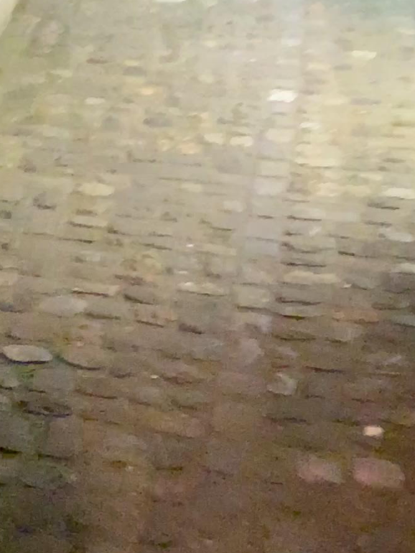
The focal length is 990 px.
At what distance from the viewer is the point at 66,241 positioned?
232 centimetres

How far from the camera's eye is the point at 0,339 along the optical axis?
2004mm

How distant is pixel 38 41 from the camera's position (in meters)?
3.43

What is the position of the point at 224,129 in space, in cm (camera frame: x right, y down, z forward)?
(5, -43, 288)

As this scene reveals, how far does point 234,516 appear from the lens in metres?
1.64

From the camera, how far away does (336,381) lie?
76.1 inches

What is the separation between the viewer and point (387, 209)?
98.4 inches

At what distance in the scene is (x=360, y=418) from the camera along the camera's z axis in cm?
184

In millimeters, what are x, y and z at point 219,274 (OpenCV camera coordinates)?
(29, -6, 2233)

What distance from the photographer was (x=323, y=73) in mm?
3272

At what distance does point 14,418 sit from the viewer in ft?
5.95

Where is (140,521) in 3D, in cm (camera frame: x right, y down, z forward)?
(-11, 39, 163)
